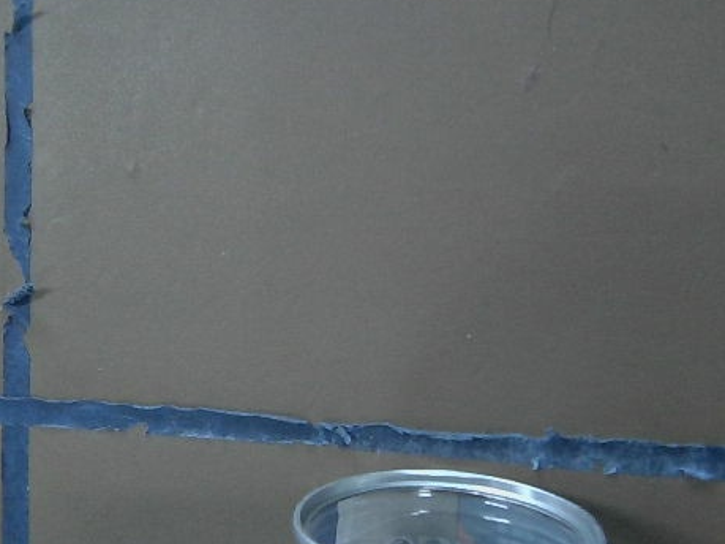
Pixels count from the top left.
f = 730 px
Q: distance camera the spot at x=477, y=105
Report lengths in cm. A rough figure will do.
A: Looks like 21 cm.
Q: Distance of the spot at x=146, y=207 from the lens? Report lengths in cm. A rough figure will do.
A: 23 cm from the camera.
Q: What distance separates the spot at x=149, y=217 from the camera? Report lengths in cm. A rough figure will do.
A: Roughly 23 cm.
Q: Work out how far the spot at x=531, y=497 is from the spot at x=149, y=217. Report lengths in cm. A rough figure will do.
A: Close to 14 cm.
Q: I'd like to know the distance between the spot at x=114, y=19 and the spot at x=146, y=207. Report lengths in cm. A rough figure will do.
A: Just about 6 cm.
